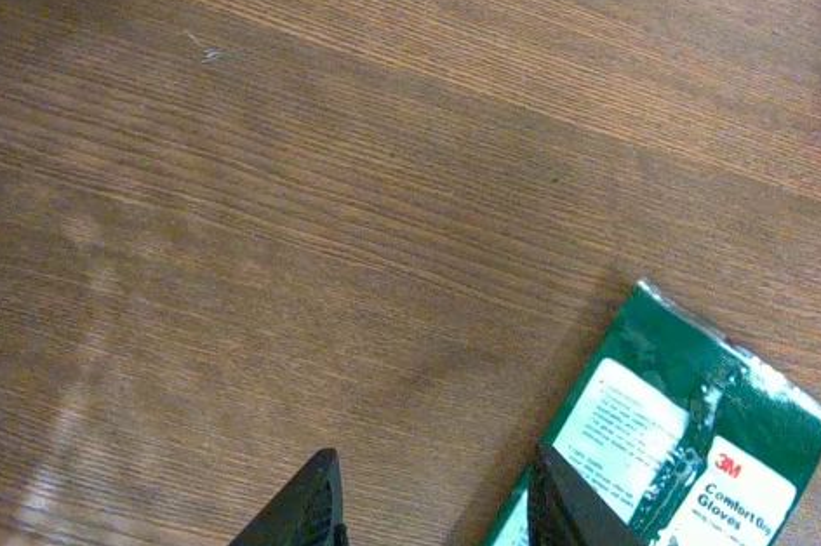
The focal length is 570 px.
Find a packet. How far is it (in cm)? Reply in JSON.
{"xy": [687, 430], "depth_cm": 28.4}
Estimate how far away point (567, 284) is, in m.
0.296
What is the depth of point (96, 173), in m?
0.278
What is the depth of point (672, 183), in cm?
30.6
